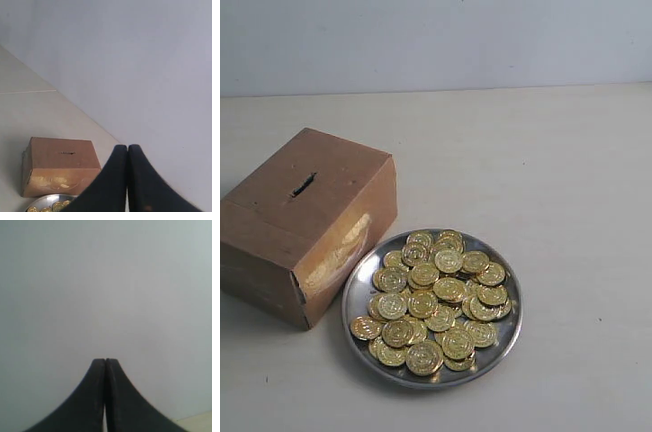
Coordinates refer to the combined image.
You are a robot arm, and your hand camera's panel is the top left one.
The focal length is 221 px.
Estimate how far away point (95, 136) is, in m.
0.983
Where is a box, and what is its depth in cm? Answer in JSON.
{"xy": [60, 166], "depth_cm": 60.2}
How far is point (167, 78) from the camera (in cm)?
82.0
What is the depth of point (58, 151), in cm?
65.3
